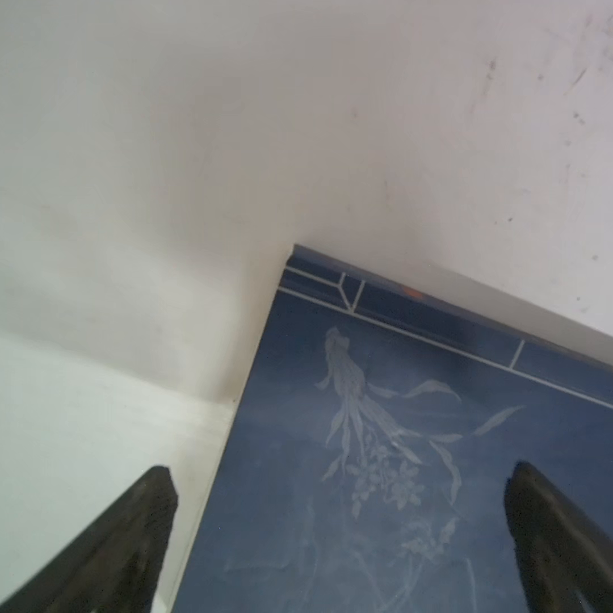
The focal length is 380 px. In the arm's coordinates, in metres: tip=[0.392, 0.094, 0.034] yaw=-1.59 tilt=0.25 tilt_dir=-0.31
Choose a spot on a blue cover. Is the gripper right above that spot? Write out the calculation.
Blue cover: at (401, 398)
Spot straight below the gripper: (341, 451)
Error right in the picture ≈ 0.017 m
Error up in the picture ≈ 0.013 m
Picture right, in the arm's axes = (cos(yaw), sin(yaw)) = (cos(-1.59), sin(-1.59)) = (-0.019, -1.000)
Picture up, in the arm's axes = (-sin(yaw), cos(yaw)) = (1.000, -0.019)
Move = error right × picture right + error up × picture up = 0.017 × (-0.019, -1.000) + 0.013 × (1.000, -0.019) = (0.013, -0.017) m
New position = tip + move = (0.392, 0.094) + (0.013, -0.017) = (0.405, 0.077) m
Length of the move = √(0.013² + (-0.017)²) = 0.021 m
Lined up (within 0.02 m)? 0.021 ≥ 0.02, so no
